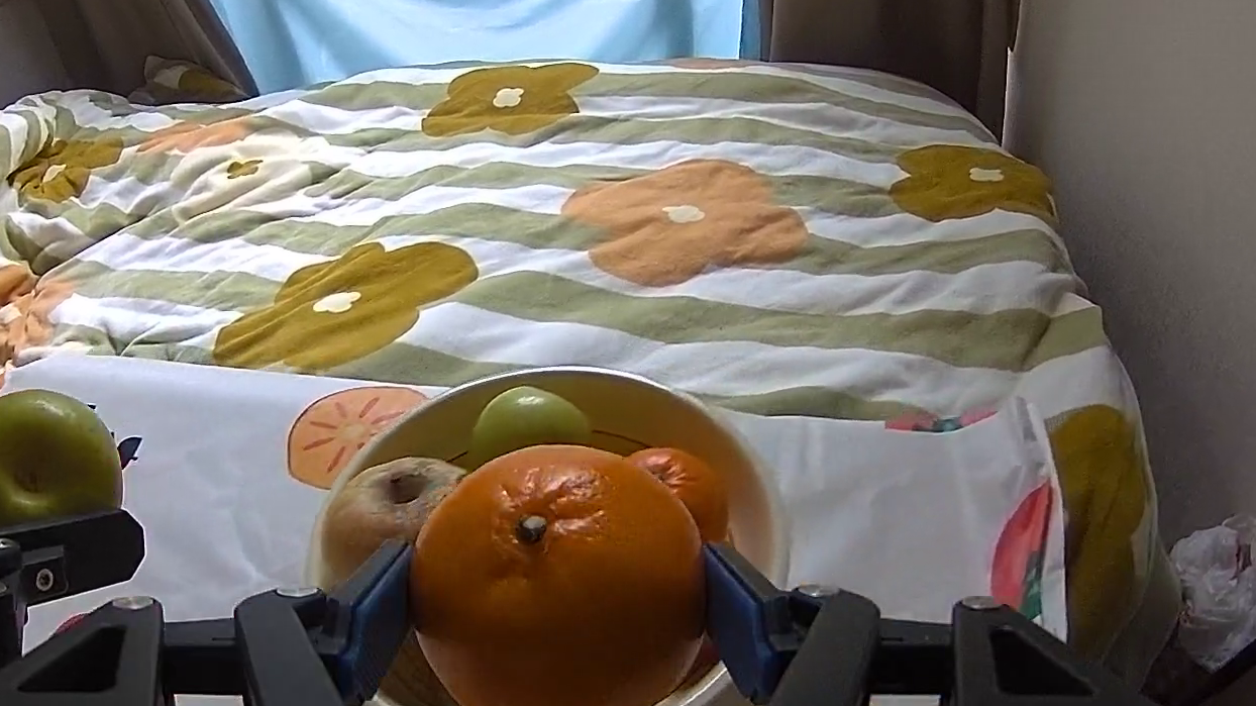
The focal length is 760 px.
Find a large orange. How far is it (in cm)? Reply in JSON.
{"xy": [560, 569], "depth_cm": 11.4}
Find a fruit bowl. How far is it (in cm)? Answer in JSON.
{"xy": [633, 414], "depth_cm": 35.5}
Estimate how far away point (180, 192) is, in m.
1.086
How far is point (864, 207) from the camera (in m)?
0.838
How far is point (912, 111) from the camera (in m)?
1.036
